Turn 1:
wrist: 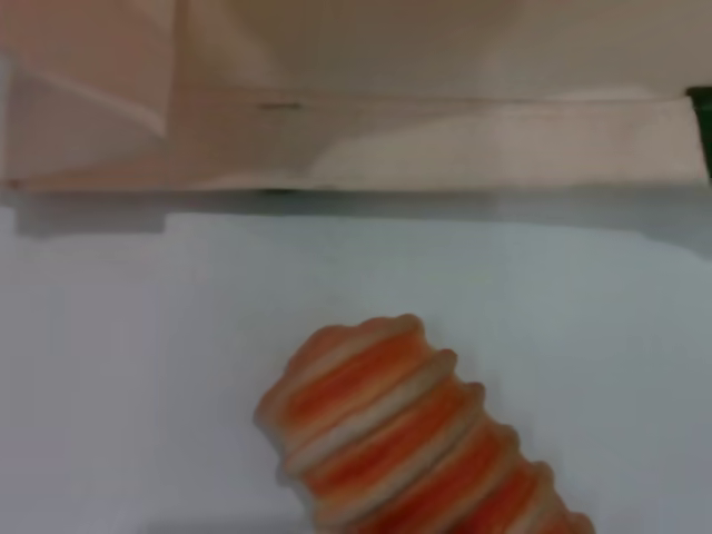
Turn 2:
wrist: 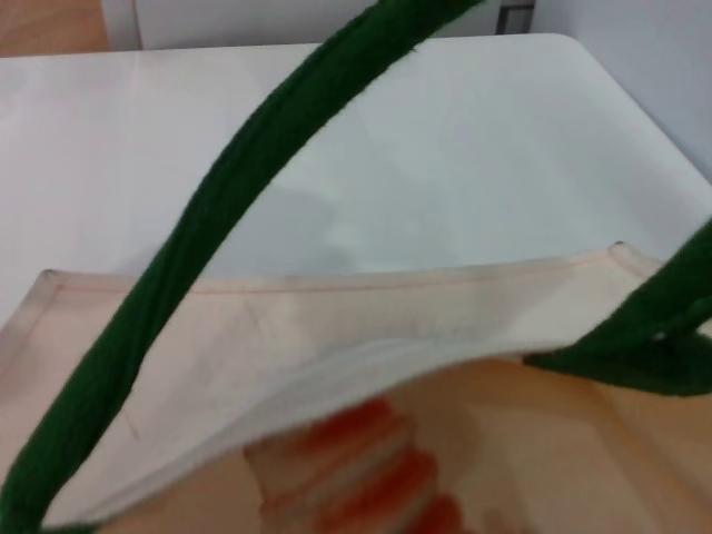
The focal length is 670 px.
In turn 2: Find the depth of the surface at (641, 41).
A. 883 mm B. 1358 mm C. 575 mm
C
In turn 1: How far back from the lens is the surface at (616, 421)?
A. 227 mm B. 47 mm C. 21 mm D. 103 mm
A
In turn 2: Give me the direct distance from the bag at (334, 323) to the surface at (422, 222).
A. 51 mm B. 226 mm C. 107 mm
C
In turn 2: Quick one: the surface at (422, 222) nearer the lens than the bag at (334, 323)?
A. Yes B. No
B
